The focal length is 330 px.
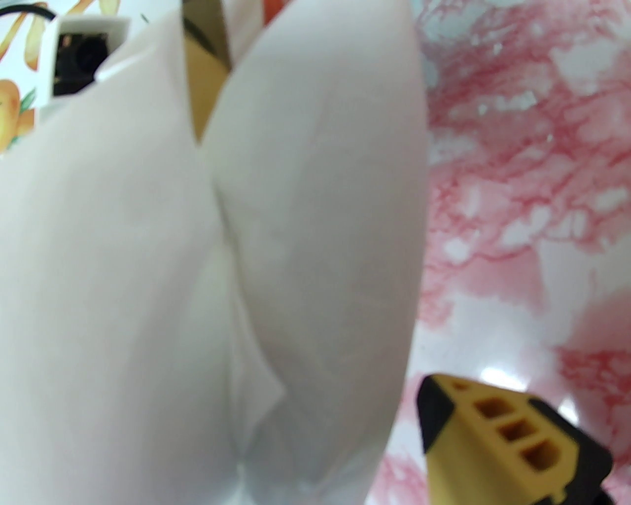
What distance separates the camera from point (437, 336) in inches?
6.37

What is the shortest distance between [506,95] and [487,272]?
0.09 metres

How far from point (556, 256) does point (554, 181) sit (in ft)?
0.10

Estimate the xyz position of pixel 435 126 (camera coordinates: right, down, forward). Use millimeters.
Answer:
(83, -67, 176)

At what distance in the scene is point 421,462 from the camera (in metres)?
0.15

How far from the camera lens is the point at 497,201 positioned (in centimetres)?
13.2

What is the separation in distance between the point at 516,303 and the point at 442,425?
74 millimetres

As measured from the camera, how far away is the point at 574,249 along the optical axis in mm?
90

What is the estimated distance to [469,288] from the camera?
0.14m

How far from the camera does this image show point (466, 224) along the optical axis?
5.94 inches

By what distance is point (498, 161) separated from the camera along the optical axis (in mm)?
131

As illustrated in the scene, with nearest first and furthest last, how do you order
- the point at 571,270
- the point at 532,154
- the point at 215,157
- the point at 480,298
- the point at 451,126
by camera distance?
the point at 215,157 → the point at 571,270 → the point at 532,154 → the point at 480,298 → the point at 451,126

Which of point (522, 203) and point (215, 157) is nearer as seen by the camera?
point (215, 157)

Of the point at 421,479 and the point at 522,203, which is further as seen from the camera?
the point at 421,479

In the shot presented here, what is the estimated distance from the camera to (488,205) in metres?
0.14

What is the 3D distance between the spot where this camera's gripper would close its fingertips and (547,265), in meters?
0.11

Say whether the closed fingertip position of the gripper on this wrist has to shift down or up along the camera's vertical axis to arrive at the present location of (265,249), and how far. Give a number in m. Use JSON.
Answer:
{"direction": "up", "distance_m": 0.047}

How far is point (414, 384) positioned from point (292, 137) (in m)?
0.17

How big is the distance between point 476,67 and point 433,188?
78 mm

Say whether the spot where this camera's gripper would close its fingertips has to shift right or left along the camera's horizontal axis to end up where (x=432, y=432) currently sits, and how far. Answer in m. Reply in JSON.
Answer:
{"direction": "right", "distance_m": 0.038}

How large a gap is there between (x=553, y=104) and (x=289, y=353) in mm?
142

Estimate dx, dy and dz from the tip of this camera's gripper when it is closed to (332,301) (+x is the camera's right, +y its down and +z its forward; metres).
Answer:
(0.004, -0.038, -0.033)

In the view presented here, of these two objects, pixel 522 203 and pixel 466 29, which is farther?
pixel 466 29

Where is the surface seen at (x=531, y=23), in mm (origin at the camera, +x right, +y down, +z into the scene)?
(115, -105, 97)

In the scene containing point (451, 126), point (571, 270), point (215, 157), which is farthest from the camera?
point (451, 126)

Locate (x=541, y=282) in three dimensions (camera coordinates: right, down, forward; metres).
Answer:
(0.101, 0.018, 0.105)

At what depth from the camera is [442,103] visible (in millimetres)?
169
